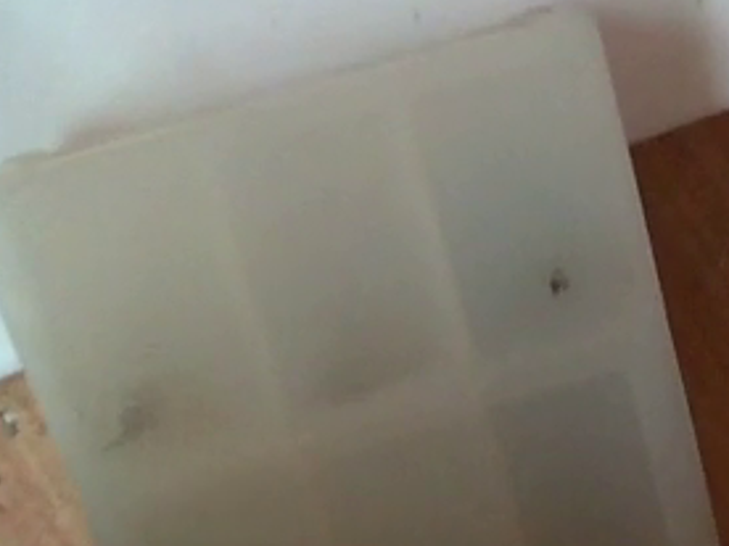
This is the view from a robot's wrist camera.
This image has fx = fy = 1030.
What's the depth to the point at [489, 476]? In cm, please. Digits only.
8.1

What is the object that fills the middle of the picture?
A cloudy plastic compartment box

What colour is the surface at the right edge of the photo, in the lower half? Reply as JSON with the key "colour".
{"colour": "brown"}

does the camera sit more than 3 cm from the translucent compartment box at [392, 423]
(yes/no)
yes

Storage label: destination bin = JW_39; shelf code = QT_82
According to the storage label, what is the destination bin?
The destination bin is JW_39.

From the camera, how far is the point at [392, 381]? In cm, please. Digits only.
7.8

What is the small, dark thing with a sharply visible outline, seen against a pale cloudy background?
It is a small dark speck or bit of something that can't be clearly identified.

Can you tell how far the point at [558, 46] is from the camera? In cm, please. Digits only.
7.5

